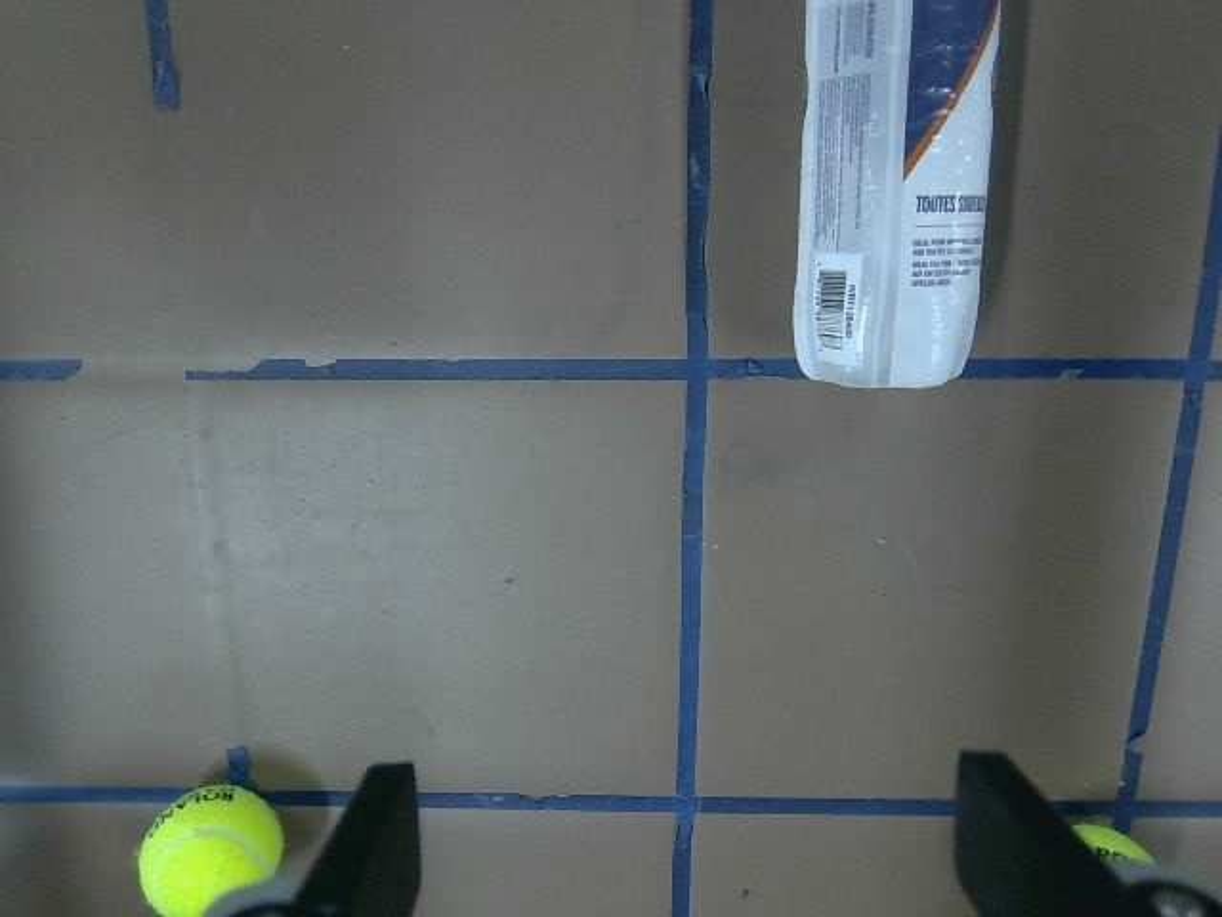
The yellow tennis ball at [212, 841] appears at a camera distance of 43.7 centimetres.
